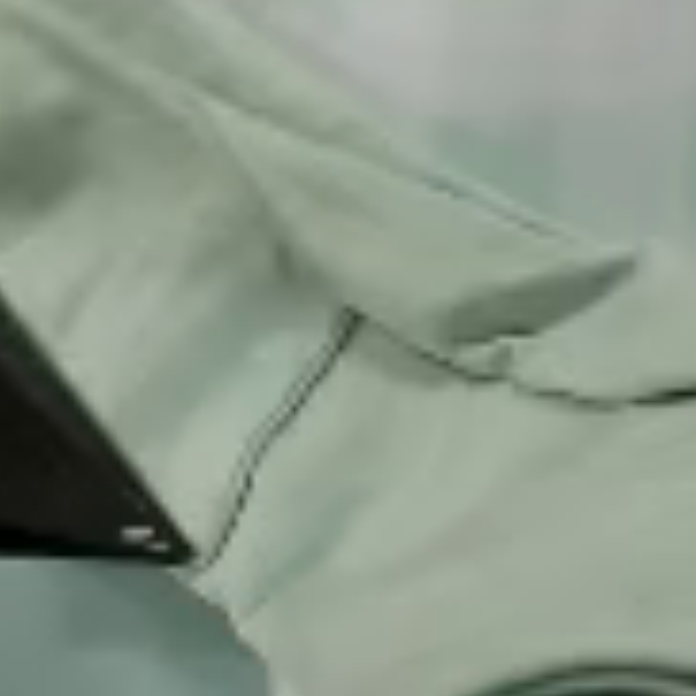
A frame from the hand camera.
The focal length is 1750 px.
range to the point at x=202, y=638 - 51.4 centimetres
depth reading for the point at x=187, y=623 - 51.7 centimetres
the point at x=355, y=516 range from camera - 48.4 centimetres
